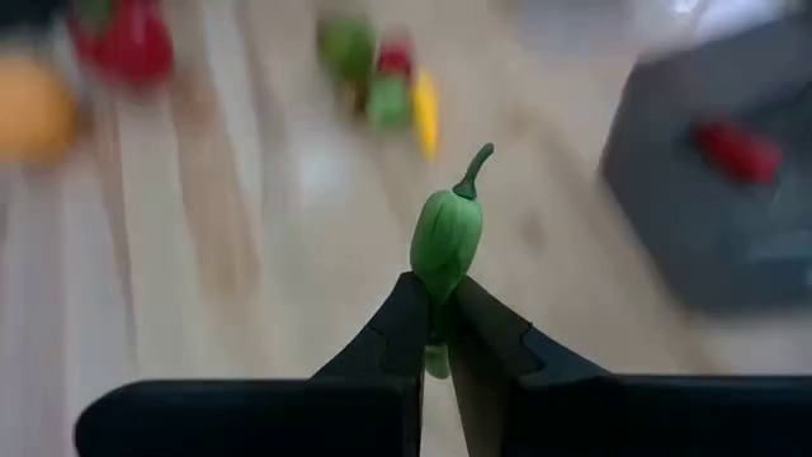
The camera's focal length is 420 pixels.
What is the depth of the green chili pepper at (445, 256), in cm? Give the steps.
True span ≈ 1.5 cm
Edge pixels: (411, 248), (471, 262)
Apparent span = √((471 − 411)² + (262 − 248)²) = 62 px
Distance from the camera = focal length × true span / apparent span = 420 × 1.5 / 62 = 10.2 cm
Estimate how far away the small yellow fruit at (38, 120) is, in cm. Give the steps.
True span ≈ 7.5 cm
Edge pixels: (38, 62), (38, 161)
Apparent span = 161 − 62 = 99 px
Distance from the camera = focal length × true span / apparent span = 420 × 7.5 / 99 = 31.8 cm
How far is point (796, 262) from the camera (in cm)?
23.2
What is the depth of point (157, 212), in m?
0.29
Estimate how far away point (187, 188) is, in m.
0.30
